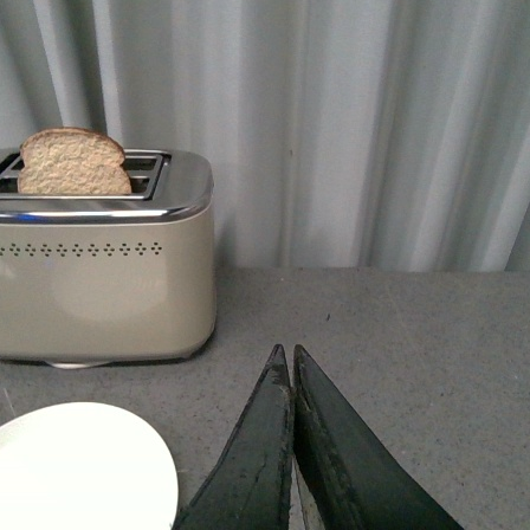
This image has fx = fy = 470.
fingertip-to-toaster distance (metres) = 0.356
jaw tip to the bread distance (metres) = 0.378
